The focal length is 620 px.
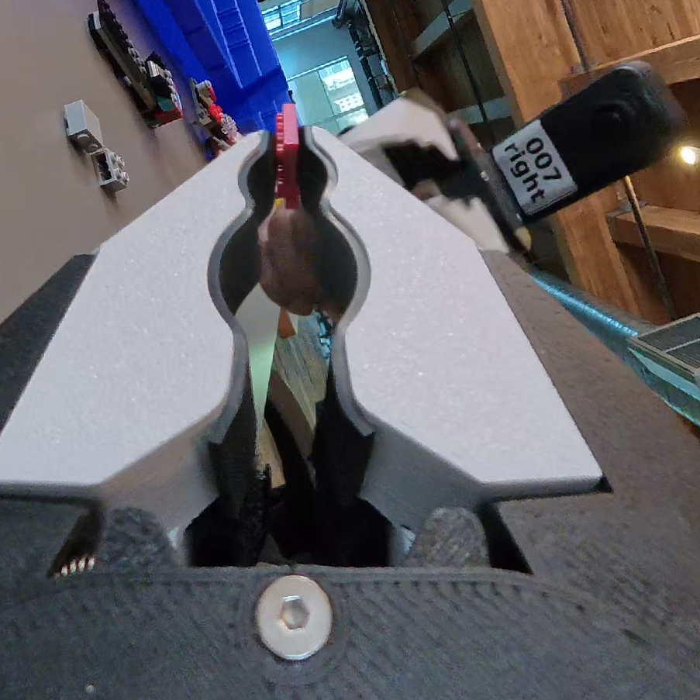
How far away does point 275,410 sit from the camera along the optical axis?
0.632 metres

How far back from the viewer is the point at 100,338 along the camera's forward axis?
0.080m

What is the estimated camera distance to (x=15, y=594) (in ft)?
0.195

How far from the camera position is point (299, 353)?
1.160 m

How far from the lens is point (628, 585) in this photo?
2.57 inches

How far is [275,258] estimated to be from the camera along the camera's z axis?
0.292m

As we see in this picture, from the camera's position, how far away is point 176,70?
0.568 m

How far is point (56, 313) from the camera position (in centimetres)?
8.2

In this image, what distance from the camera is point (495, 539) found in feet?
0.226
